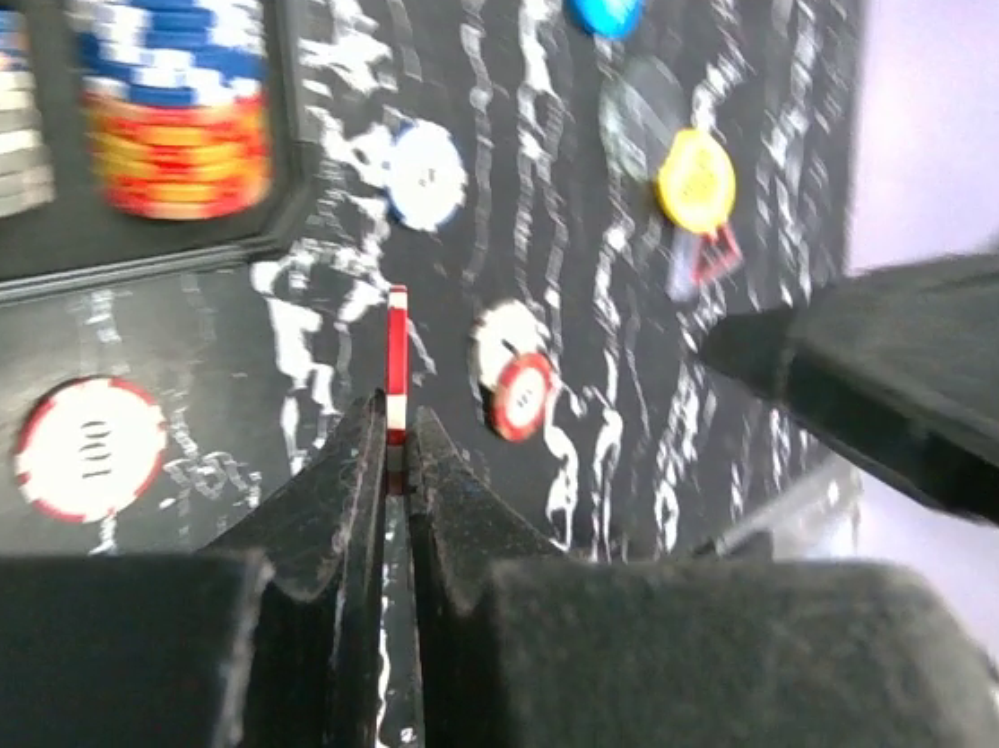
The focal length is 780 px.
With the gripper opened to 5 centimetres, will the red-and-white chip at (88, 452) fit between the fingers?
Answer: yes
